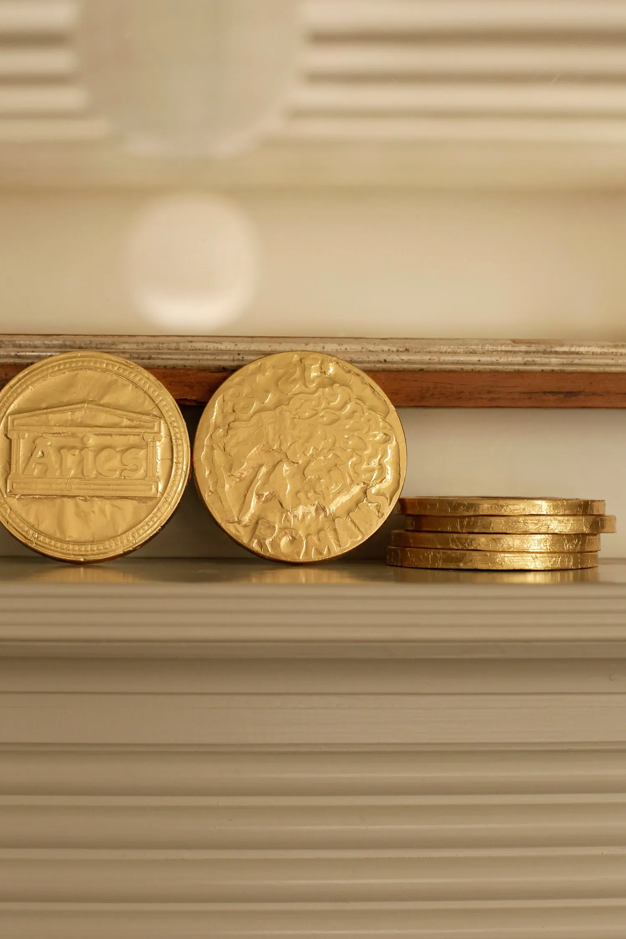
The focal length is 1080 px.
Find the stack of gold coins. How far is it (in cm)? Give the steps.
Pixel: (499, 533)
Opposite edges: (392, 535), (614, 530)
Apparent span = √((614 − 392)² + (535 − 530)²) = 222 px
Actual span ≈ 3.9 cm
Distance from the camera = focal length × actual span ÷ apparent span = 1080 × 3.9 ÷ 222 = 19.0 cm
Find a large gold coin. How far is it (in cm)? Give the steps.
Pixel: (300, 457)
Opposite edges: (195, 439), (404, 474)
Apparent span = √((404 − 195)² + (474 − 439)²) = 212 px
Actual span ≈ 4.1 cm
Distance from the camera = focal length × actual span ÷ apparent span = 1080 × 4.1 ÷ 212 = 20.9 cm
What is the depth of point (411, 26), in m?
0.189
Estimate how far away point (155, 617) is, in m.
0.169
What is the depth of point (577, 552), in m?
0.194
